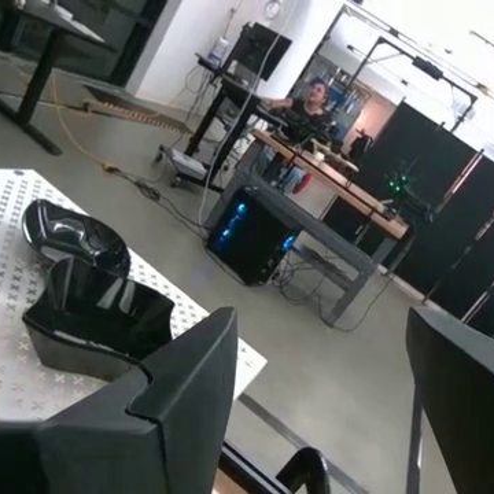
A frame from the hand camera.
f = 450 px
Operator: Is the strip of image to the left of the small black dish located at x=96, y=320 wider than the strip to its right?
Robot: no
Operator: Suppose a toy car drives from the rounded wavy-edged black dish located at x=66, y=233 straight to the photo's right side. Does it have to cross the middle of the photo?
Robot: yes
